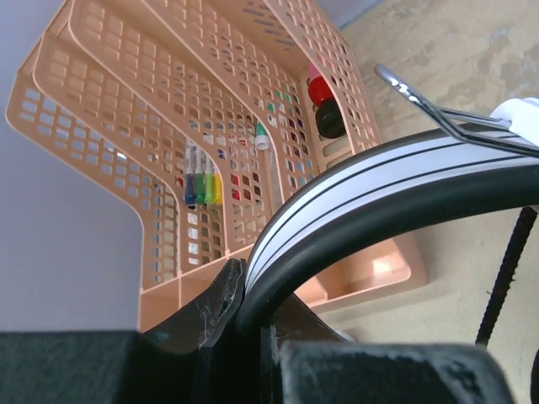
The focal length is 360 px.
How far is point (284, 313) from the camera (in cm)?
8.7
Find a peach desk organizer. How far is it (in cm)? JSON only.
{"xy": [149, 73], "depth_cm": 39.2}
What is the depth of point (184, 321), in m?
0.081
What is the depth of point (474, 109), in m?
0.343
